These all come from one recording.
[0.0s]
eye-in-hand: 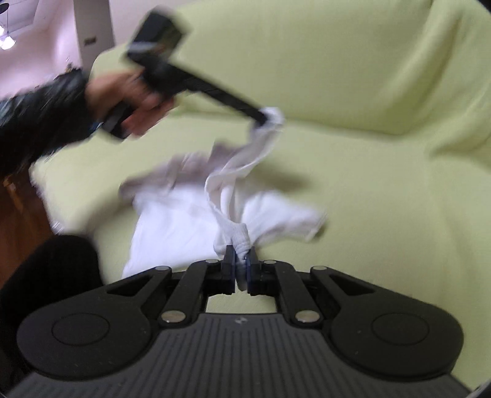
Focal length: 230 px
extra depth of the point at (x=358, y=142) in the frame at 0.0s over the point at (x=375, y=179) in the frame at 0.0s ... 127 mm.
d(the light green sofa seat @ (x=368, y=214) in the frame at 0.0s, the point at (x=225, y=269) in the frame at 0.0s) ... 266 mm.
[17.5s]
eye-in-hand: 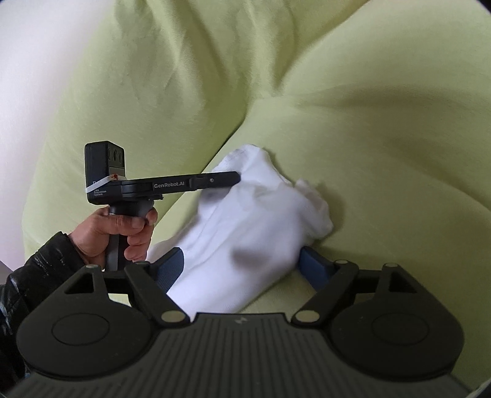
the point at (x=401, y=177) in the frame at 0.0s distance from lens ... 353 mm.
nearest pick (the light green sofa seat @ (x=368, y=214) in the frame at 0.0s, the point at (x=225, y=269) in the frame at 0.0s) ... The point at (x=225, y=269) in the frame at 0.0s.
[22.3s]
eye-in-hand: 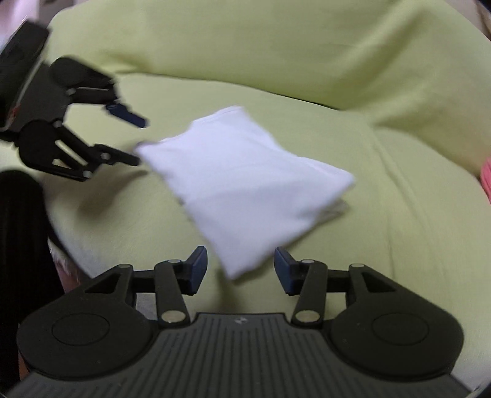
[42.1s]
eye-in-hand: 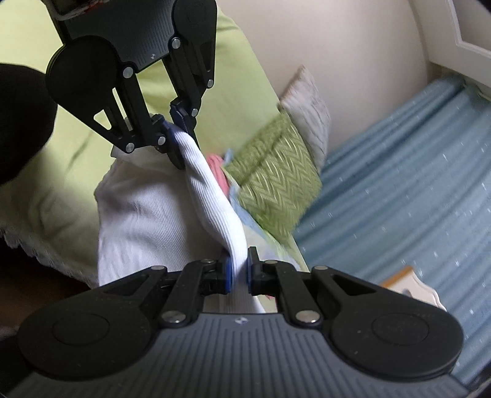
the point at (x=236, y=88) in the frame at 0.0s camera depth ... 614 mm.
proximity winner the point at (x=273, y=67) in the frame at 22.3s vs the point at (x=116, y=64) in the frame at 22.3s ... The point at (x=273, y=67) in the frame at 22.3s.
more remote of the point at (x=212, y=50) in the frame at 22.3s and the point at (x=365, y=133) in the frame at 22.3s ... The point at (x=212, y=50) in the frame at 22.3s.
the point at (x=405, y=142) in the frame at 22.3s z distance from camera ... 449 mm.
